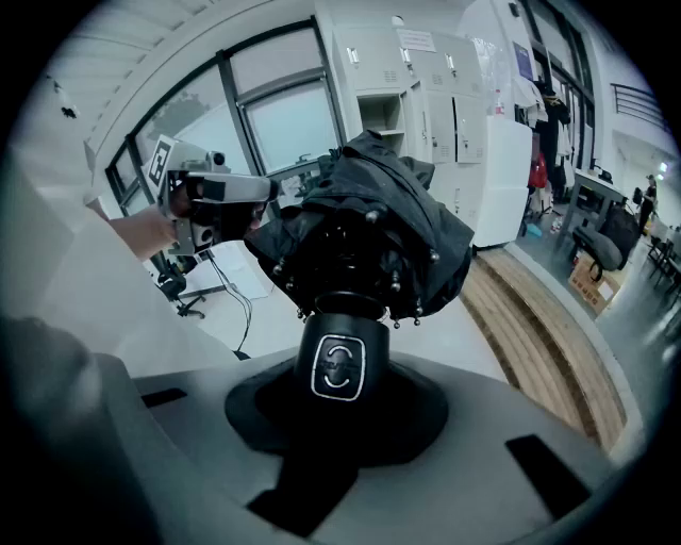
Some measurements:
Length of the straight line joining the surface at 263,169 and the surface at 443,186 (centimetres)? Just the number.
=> 161.5
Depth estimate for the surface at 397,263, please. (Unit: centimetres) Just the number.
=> 8.6
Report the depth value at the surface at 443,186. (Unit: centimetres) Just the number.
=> 87.0
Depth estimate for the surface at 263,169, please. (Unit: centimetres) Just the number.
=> 138.6
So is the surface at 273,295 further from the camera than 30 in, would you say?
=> yes
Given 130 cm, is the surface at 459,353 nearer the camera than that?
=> yes
